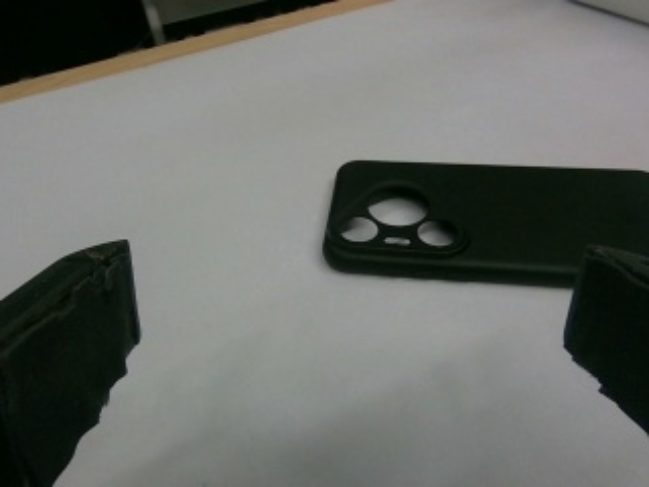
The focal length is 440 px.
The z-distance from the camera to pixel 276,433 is 15 centimeters.
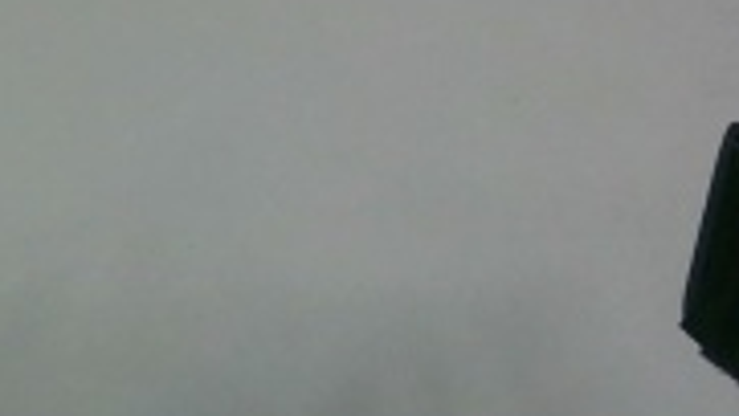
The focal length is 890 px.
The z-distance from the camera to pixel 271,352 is 17 centimeters.
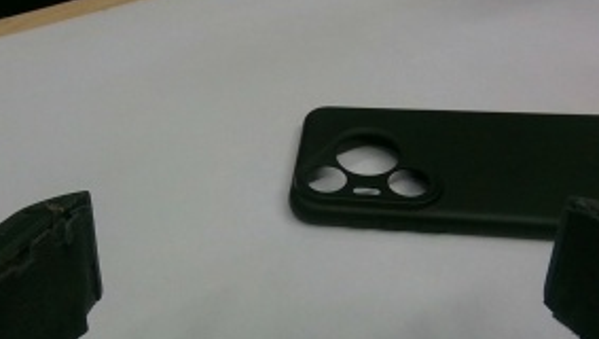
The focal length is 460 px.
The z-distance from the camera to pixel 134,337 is 17 centimeters.
